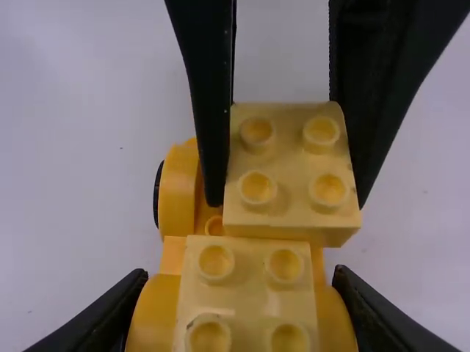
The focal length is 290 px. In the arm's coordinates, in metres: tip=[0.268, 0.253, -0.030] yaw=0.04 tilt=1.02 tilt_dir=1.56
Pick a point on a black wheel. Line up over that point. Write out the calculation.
Black wheel: at (156, 196)
Where the gripper would land: (237, 284)
Offset right in the picture ≈ -0.026 m
Offset up in the picture ≈ 0.022 m
Picture right, in the arm's axes = (cos(yaw), sin(yaw)) = (cos(0.04), sin(0.04)) = (0.999, 0.040)
Picture up, in the arm's axes = (-sin(yaw), cos(yaw)) = (-0.040, 0.999)
Move = offset right × picture right + offset up × picture up = -0.026 × (0.999, 0.040) + 0.022 × (-0.040, 0.999) = (-0.027, 0.021) m
Goal = tip + move = (0.268, 0.253) + (-0.027, 0.021) = (0.241, 0.274) m
Distance to move = √((-0.027)² + 0.021²) = 0.034 m
Lined up to begin with (within 0.02 m)? 0.034 ≥ 0.02, so no
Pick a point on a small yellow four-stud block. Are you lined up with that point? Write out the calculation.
Small yellow four-stud block: at (288, 177)
Where the gripper would land: (237, 284)
Offset right in the picture ≈ 0.010 m
Offset up in the picture ≈ 0.017 m
Picture right, in the arm's axes = (cos(yaw), sin(yaw)) = (cos(0.04), sin(0.04)) = (0.999, 0.040)
Picture up, in the arm's axes = (-sin(yaw), cos(yaw)) = (-0.040, 0.999)
Move = offset right × picture right + offset up × picture up = 0.010 × (0.999, 0.040) + 0.017 × (-0.040, 0.999) = (0.009, 0.017) m
Goal = tip + move = (0.268, 0.253) + (0.009, 0.017) = (0.277, 0.270) m
Distance to move = √(0.009² + 0.017²) = 0.019 m
Lined up (within 0.02 m)? 0.019 < 0.02, so yes
